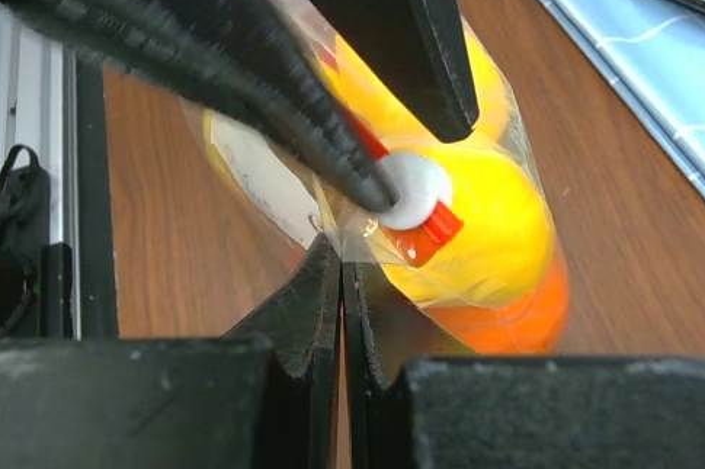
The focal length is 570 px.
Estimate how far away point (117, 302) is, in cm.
37.3
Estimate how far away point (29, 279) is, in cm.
37.5
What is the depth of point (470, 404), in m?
0.031
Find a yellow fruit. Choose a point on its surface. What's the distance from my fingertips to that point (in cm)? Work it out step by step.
Where the fingertips would meet: pixel (341, 244), depth ≈ 14.9 cm
Yellow fruit: pixel (496, 260), depth ≈ 19.7 cm
Ahead = object depth - fingertip depth = 19.7 - 14.9 = 4.8 cm
Right of the fingertips ≈ 5.3 cm
Down from the fingertips ≈ 1.1 cm
Straight-line distance = √(ahead² + right² + down²) = √(4.8² + 5.3² + 1.1²) = 7.2 cm
